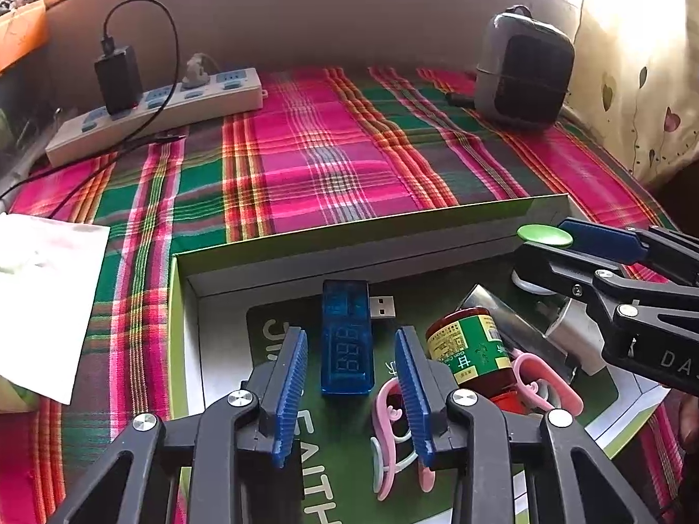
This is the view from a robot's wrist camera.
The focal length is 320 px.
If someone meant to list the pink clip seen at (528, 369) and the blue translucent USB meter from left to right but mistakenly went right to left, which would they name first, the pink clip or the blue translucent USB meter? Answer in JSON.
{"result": "the pink clip"}
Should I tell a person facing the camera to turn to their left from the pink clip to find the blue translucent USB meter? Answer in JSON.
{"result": "no"}
